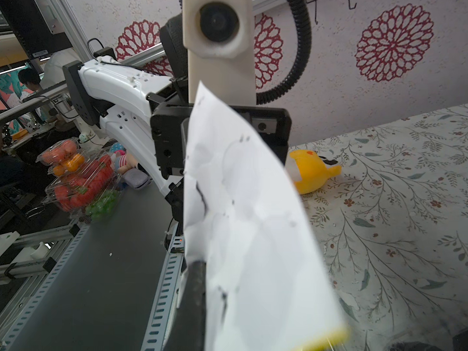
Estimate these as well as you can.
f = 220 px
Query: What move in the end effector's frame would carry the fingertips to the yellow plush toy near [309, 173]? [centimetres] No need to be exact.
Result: right: 21; down: 15; forward: 32
